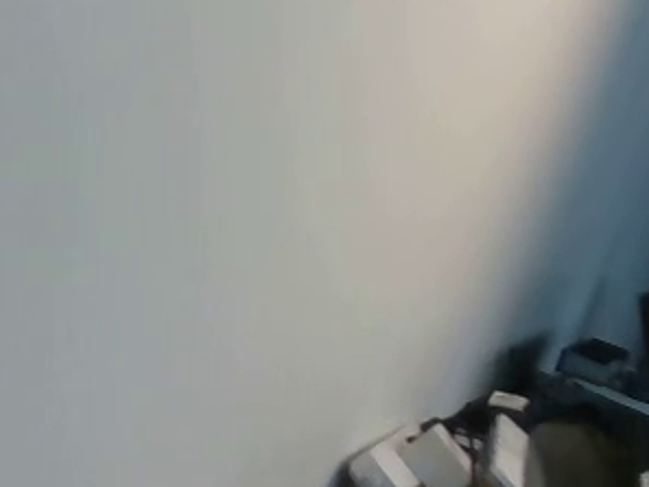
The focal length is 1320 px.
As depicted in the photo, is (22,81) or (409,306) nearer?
(22,81)

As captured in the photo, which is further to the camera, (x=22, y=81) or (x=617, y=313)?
(x=617, y=313)

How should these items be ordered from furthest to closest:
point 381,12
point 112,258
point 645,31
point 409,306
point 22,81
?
point 645,31 > point 409,306 > point 381,12 > point 112,258 > point 22,81

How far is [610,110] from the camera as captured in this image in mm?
1327

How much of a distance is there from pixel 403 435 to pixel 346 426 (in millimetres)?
130

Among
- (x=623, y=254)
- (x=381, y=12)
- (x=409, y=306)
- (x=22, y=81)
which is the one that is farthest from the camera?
(x=623, y=254)

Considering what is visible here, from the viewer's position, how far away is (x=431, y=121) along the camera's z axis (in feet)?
3.080

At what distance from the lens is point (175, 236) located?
700 mm

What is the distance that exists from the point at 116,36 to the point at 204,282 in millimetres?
201

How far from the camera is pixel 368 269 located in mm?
951

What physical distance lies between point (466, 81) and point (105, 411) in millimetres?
396

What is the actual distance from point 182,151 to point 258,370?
0.758 feet

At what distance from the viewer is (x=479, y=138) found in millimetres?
1040

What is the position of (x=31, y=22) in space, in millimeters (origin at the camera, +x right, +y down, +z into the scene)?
(-119, -90, 534)

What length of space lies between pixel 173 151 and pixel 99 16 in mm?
111

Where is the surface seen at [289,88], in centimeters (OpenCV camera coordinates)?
(-2.0, -8.8, 74.0)

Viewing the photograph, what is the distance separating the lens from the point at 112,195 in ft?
2.082

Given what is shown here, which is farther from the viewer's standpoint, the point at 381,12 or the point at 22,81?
the point at 381,12

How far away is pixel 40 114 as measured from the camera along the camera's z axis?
1.847ft

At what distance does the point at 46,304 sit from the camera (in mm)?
624

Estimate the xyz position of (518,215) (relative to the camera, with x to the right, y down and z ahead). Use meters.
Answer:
(0.177, -0.026, 1.204)

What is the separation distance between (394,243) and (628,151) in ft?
1.852

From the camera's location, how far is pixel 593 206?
141.7cm
